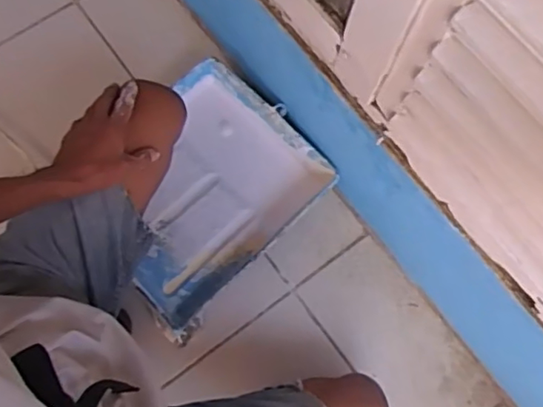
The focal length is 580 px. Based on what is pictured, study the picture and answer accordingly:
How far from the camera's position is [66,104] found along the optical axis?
97.7cm

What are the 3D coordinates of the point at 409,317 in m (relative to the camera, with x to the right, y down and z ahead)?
(0.214, 0.178, 0.908)

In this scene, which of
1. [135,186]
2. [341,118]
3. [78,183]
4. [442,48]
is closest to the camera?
[442,48]

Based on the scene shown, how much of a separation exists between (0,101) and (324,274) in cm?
61.6

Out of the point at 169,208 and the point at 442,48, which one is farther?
the point at 169,208

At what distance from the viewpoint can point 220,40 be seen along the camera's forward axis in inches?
42.04

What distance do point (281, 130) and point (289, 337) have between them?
12.84 inches

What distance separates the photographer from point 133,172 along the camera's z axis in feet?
2.28

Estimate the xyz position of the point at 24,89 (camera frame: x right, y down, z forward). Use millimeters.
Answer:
(-424, -196, 989)

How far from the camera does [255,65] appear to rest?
1.04 metres

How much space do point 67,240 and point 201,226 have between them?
0.932ft

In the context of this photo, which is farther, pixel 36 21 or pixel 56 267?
pixel 36 21

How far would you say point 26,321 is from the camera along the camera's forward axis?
1.778ft

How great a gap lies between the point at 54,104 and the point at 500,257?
28.94 inches

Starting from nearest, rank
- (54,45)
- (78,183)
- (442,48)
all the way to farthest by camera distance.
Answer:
1. (442,48)
2. (78,183)
3. (54,45)

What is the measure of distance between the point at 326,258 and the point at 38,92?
562 millimetres

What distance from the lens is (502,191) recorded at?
0.58m

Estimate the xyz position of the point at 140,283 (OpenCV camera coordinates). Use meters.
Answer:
(-0.191, 0.117, 0.845)

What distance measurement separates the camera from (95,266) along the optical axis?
26.14 inches

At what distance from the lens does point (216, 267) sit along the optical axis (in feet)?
2.89

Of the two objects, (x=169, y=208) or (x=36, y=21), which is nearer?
(x=169, y=208)

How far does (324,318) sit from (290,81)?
0.40 metres

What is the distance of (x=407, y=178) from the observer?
0.74m
